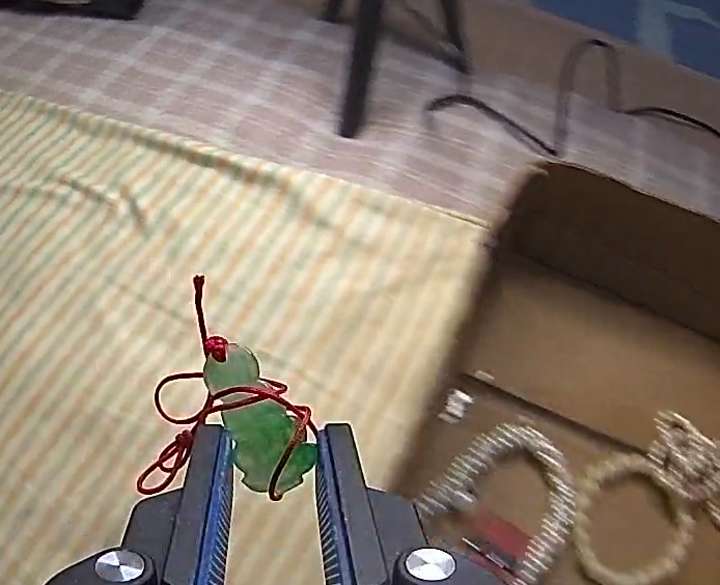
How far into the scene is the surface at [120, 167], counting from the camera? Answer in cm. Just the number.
32.5
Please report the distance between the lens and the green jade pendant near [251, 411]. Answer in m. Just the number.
0.120
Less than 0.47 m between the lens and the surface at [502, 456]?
yes
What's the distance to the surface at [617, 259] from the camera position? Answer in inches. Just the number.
11.5
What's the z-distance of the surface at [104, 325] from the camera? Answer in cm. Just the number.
27.1
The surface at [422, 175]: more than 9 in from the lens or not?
yes
